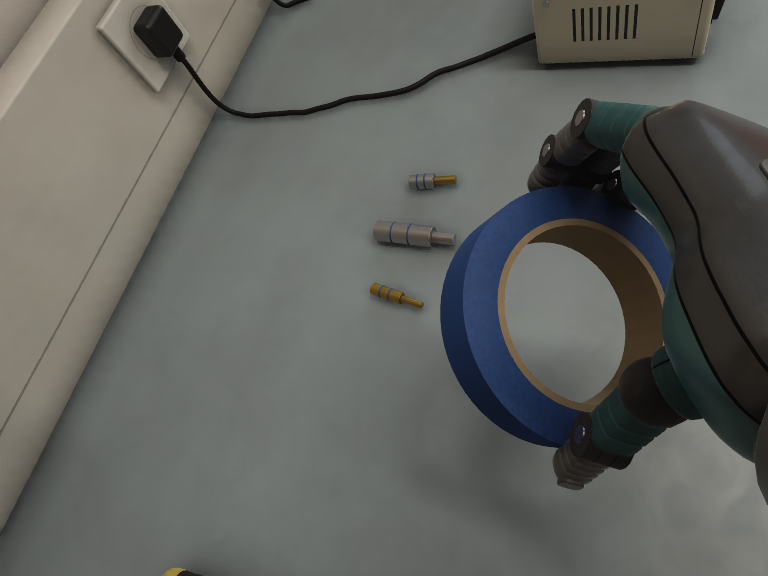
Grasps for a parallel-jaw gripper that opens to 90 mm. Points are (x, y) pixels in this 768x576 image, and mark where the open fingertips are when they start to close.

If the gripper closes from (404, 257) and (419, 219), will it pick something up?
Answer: Yes

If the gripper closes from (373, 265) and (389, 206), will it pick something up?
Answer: Yes

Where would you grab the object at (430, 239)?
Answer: [[409, 257], [422, 219]]

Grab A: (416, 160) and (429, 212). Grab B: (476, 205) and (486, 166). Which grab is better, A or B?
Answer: A

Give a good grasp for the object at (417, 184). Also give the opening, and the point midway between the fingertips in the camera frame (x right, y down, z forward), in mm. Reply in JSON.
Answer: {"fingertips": [[431, 199], [436, 169]], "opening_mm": 34, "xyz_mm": [47, -97, 510]}

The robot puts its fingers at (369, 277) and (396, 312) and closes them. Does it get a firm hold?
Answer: No

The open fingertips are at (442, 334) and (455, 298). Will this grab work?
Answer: No

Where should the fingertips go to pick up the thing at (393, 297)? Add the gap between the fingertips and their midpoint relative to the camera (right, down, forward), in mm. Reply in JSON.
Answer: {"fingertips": [[390, 315], [406, 282]], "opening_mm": 33, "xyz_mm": [12, 9, 470]}

